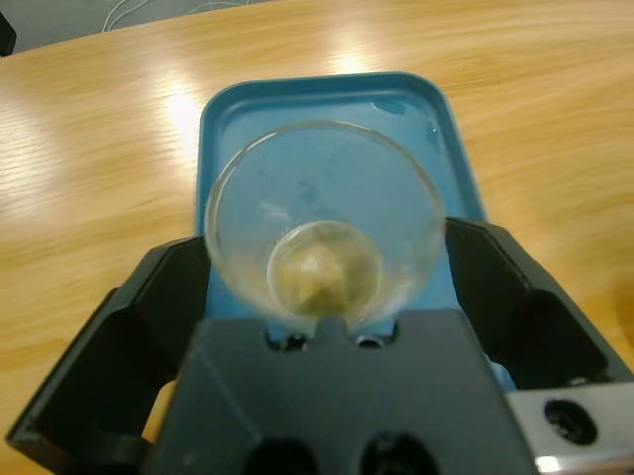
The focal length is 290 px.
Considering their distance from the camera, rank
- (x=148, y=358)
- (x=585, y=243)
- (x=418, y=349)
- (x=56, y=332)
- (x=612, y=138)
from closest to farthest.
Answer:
(x=418, y=349)
(x=148, y=358)
(x=56, y=332)
(x=585, y=243)
(x=612, y=138)

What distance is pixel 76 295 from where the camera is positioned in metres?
0.16

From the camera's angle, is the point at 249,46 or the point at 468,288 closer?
the point at 468,288

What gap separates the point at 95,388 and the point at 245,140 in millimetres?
178

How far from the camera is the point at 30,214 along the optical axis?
0.595 feet

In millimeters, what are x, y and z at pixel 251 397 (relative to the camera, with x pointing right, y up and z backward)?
(-11, -22, -46)

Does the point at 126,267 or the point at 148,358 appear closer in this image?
the point at 148,358

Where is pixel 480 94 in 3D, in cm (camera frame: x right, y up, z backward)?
(12.0, 12.4, -22.4)

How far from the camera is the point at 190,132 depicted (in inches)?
8.11

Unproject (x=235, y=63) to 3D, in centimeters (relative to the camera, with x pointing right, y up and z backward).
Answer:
(-7.0, 15.3, -23.2)

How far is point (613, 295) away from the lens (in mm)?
169

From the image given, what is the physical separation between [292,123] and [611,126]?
9.43 inches

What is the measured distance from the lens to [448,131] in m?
0.20

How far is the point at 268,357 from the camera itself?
0.05 meters

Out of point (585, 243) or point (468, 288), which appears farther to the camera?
point (585, 243)

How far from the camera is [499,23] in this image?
256 mm

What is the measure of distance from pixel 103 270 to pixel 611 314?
0.962 ft

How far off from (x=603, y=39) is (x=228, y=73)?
13.22 inches

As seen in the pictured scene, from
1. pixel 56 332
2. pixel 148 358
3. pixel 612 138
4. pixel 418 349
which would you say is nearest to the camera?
pixel 418 349

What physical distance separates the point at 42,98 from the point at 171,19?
124 millimetres

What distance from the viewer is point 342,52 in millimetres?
238

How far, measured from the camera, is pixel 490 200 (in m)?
0.19

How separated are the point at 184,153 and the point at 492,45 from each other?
0.869 feet
